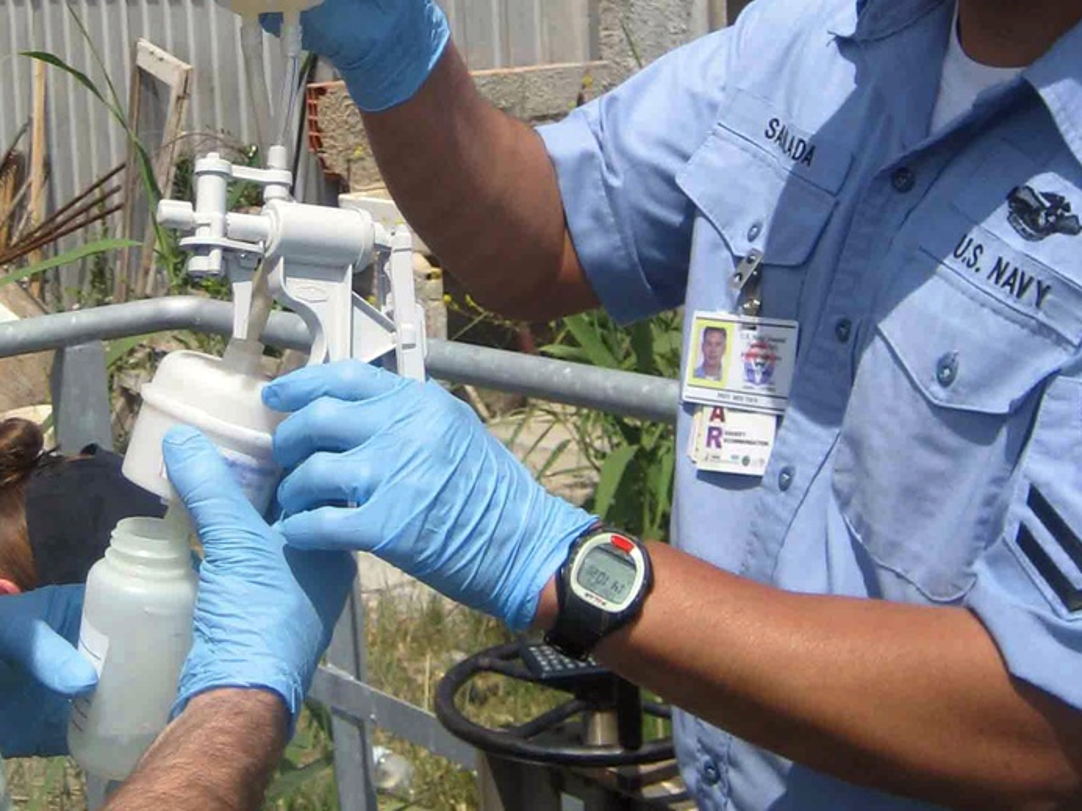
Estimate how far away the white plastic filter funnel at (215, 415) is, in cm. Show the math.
Edges: (169, 353), (167, 501)
Physical size: about 13.7 cm
Apparent size = sqrt((169 - 167)^2 + (501 - 353)^2) = 148 px
Focal length: about 1740 px
Depth = focal length * physical size / apparent size = 1740 * 13.7 / 148 = 161.1 cm
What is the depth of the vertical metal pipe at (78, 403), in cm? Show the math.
Edges: (74, 344), (83, 450)
Physical size: about 20.2 cm
Apparent size = sqrt((83 - 74)^2 + (450 - 344)^2) = 106 px
Depth = focal length * physical size / apparent size = 1740 * 20.2 / 106 = 331.6 cm
